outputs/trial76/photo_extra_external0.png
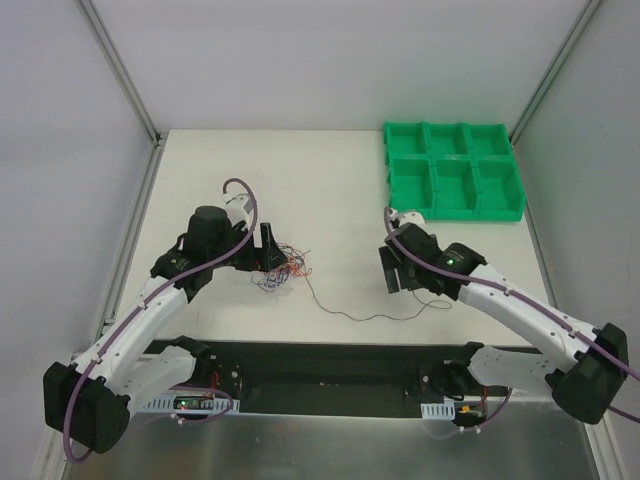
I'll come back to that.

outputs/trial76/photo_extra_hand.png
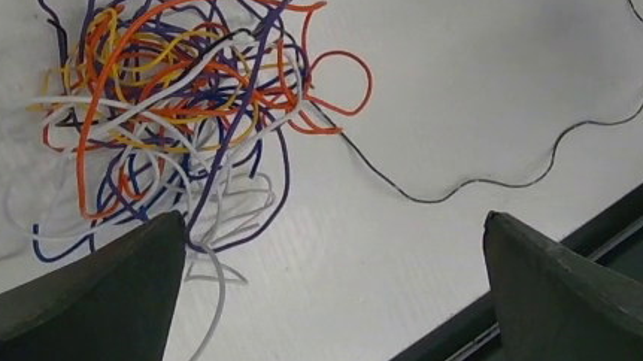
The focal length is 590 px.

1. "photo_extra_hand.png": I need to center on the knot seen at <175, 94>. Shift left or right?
Left
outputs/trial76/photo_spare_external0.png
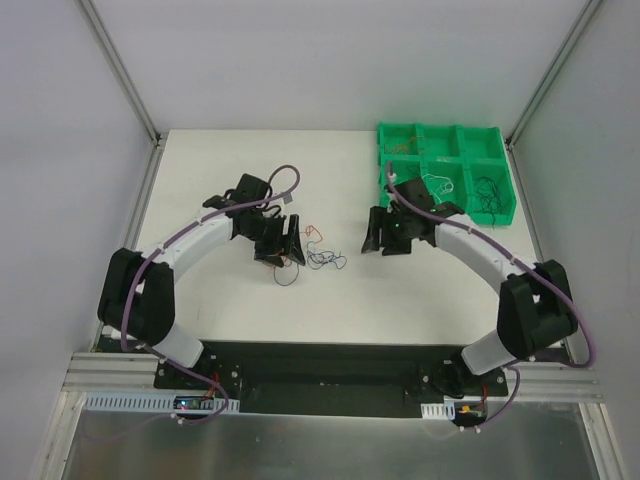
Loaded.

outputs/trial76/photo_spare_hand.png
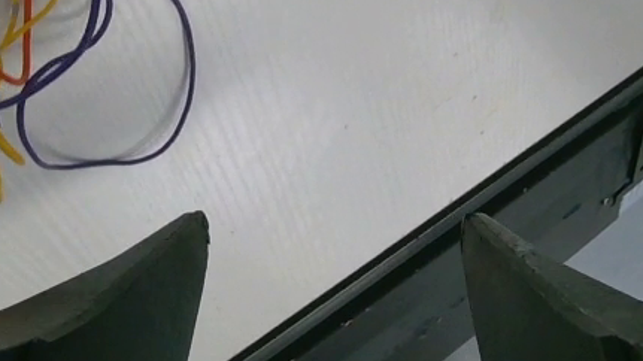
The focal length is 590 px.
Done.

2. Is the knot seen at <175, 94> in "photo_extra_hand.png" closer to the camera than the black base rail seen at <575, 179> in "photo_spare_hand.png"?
Yes
